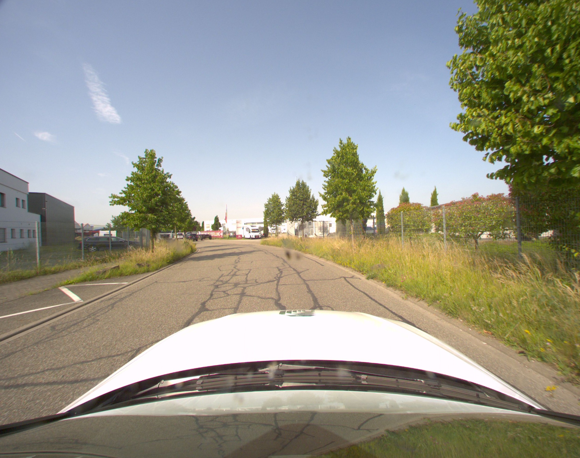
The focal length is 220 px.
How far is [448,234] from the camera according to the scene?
8963 mm

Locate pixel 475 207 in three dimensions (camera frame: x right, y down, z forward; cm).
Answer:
(650, -72, 777)

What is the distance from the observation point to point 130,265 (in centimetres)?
876

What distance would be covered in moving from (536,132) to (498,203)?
678cm

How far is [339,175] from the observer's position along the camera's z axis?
10.4 meters

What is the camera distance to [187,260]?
12.2 meters

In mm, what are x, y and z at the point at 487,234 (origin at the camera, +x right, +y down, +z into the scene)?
(7414, 242, 8309)

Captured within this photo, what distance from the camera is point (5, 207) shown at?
24688mm

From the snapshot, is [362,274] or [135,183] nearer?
[362,274]

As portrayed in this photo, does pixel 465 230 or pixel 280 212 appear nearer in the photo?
pixel 465 230

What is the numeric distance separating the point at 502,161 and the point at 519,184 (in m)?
0.54

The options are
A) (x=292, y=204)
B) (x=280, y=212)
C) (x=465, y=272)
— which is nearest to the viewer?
(x=465, y=272)

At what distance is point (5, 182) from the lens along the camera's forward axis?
24331 mm

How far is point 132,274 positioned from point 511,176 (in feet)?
35.3

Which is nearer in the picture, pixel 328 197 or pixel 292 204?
pixel 328 197

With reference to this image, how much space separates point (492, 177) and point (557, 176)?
3.08 ft

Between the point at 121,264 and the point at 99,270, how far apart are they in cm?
96

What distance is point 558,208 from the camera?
525 centimetres

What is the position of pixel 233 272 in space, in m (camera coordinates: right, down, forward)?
(-2.21, 1.59, 7.86)

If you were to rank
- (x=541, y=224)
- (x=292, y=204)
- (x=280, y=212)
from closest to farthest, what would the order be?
(x=541, y=224), (x=292, y=204), (x=280, y=212)

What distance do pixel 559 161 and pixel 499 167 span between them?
2.34ft

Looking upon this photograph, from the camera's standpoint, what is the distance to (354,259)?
7.55m

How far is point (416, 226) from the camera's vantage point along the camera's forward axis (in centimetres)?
1090
